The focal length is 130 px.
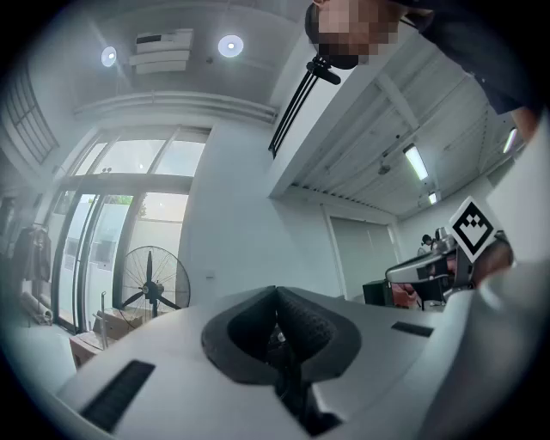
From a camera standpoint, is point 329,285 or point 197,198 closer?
point 197,198

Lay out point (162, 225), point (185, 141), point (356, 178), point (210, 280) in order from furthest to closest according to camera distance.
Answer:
point (185, 141), point (356, 178), point (162, 225), point (210, 280)

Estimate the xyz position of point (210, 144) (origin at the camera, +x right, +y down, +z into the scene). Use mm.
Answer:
(-1194, -1477, 2152)

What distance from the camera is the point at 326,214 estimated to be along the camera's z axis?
2507mm

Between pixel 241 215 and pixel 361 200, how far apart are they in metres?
3.024

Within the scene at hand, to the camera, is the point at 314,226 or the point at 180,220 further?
the point at 314,226

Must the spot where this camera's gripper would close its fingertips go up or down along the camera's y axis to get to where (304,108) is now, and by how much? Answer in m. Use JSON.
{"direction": "up", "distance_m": 1.369}

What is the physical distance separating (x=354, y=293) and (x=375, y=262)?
128.5 cm

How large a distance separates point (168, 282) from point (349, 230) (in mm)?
3399

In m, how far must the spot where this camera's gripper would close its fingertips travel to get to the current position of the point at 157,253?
1.428

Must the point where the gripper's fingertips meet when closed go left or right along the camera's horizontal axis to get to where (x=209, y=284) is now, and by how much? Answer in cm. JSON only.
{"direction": "left", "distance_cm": 73.0}

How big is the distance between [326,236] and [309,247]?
18.67 inches

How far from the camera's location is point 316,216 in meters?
2.402

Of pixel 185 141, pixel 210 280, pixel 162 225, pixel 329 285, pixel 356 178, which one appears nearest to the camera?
pixel 210 280

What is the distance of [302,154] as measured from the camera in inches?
54.59

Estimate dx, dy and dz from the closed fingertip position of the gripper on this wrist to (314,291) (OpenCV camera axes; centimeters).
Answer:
(61.5, 99.7, 163.7)

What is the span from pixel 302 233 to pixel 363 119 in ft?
6.030

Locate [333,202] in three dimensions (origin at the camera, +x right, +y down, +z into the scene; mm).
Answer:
(1305, -407, 2623)

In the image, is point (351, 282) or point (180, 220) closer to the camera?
point (180, 220)

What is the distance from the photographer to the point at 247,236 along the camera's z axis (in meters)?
1.721

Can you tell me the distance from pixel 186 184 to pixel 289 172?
5.710 feet

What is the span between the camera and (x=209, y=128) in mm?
2782

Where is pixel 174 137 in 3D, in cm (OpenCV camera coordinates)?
(-235.5, -200.8, 235.7)

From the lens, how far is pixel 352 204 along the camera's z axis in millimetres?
2918

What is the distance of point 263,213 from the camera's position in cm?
196.5

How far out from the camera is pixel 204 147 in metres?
2.075

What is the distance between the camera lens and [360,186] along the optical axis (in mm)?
2431
